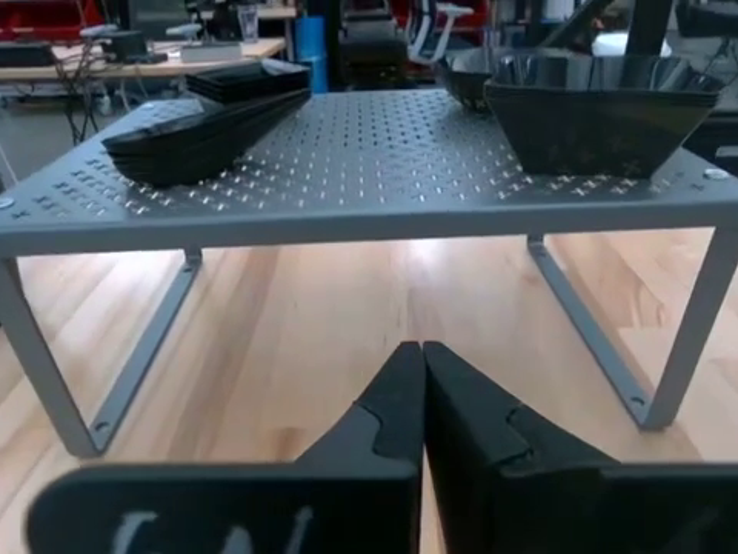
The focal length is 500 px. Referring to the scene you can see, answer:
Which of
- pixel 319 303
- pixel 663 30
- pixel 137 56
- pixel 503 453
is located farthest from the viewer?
pixel 137 56

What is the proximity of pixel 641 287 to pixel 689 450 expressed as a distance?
16.3cm

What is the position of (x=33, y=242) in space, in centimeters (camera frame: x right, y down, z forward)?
(-13.0, -1.3, 19.4)

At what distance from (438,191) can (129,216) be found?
0.12m

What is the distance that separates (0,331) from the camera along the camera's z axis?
0.37m

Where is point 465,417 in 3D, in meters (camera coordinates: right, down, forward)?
(0.014, 0.020, 0.072)

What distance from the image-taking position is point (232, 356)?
1.099 ft

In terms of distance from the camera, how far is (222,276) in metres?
0.42

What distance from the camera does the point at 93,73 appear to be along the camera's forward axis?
185.3 cm

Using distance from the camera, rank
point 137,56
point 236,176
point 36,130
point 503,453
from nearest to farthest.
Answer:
point 503,453 < point 236,176 < point 137,56 < point 36,130

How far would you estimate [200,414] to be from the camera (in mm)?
292

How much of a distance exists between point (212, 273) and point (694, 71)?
36.1 cm

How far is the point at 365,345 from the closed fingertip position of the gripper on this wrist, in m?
0.23

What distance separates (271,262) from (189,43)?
206.0cm

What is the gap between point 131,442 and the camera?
0.906 feet

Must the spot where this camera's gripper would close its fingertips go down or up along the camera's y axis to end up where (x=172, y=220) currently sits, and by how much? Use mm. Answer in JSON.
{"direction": "up", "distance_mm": 42}

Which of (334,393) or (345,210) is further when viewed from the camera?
(334,393)

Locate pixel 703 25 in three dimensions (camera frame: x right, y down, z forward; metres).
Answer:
(0.584, -0.439, 0.854)

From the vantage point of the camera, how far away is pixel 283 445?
27.0 centimetres

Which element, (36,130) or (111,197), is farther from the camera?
(36,130)

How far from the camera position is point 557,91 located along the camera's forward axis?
186 millimetres

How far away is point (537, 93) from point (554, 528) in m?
0.18

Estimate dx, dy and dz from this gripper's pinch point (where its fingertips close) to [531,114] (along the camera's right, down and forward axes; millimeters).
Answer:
(52, -85, 87)

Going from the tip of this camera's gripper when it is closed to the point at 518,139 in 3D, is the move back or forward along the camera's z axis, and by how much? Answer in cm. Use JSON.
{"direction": "forward", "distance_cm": 9.9}

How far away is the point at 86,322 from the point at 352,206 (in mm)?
275

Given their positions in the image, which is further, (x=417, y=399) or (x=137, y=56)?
(x=137, y=56)

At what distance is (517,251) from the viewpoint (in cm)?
44.4
